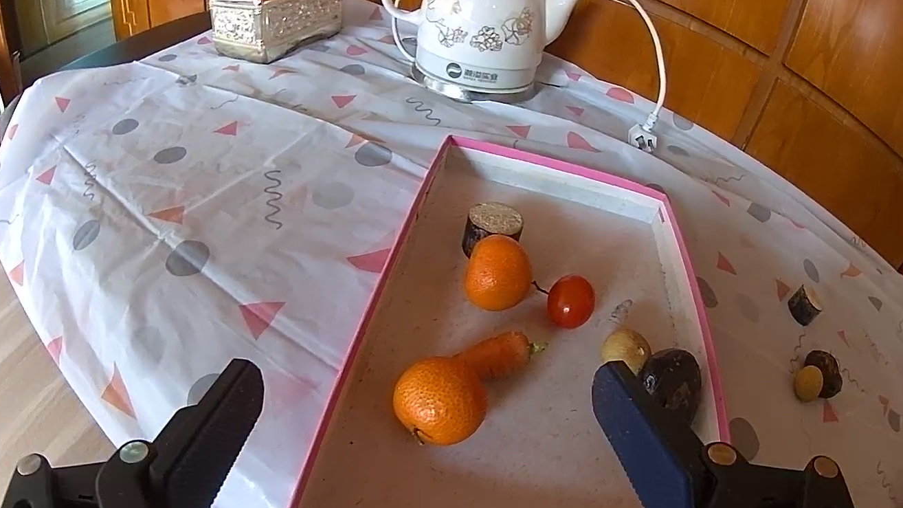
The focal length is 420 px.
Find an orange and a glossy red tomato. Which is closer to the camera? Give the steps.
Orange: pixel (439, 397), depth ≈ 15.6 cm
Glossy red tomato: pixel (569, 304), depth ≈ 21.9 cm
Compare the depths: 15.6 < 21.9
Closer: orange
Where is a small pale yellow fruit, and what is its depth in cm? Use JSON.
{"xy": [627, 347], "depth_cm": 20.0}
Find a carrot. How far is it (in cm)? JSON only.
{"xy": [497, 357], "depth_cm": 19.3}
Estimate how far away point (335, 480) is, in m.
0.16
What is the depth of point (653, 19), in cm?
42.4
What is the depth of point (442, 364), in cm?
16.7
